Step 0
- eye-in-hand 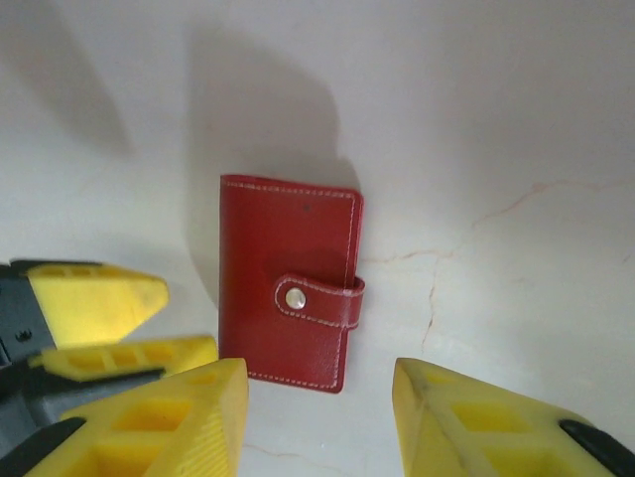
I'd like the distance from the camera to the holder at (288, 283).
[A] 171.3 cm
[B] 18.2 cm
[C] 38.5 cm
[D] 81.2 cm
B

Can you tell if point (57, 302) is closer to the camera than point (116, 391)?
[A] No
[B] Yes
A

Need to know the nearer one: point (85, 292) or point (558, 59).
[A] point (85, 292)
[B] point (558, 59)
B

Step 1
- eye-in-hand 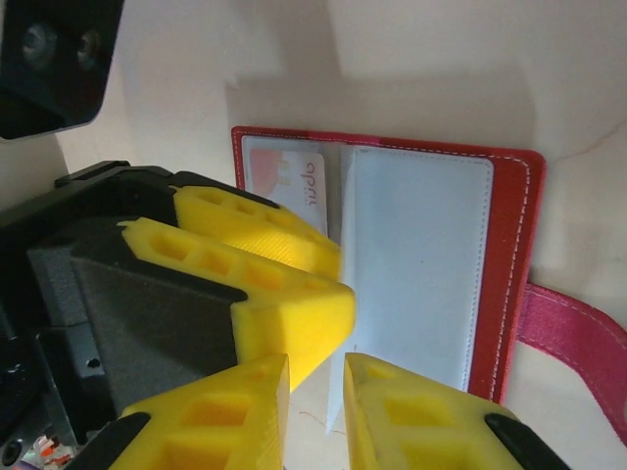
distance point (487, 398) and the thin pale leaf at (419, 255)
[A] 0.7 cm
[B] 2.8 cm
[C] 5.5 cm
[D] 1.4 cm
C

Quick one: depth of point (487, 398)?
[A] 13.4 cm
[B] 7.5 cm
A

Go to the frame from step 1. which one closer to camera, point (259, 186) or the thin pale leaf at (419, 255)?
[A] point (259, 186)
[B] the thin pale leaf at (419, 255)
B

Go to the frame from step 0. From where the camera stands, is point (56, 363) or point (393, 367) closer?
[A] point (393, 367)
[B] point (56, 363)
B

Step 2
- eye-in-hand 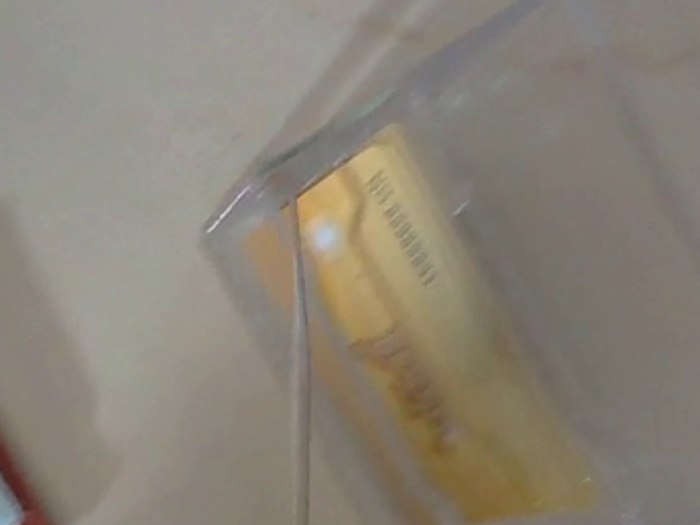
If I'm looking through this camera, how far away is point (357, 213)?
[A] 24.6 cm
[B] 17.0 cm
B

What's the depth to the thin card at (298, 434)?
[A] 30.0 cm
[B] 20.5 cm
B

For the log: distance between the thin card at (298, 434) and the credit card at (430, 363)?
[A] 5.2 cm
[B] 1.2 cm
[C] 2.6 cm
A

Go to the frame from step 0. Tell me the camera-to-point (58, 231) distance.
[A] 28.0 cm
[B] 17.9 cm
A

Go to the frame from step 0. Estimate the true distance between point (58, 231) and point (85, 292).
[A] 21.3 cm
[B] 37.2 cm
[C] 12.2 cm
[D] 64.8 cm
C

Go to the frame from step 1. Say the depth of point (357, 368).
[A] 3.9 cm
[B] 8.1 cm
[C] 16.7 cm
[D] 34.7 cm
B

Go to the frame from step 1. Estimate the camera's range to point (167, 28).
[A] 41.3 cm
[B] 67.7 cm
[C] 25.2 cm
C

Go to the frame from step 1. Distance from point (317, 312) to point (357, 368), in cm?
2.1 cm.

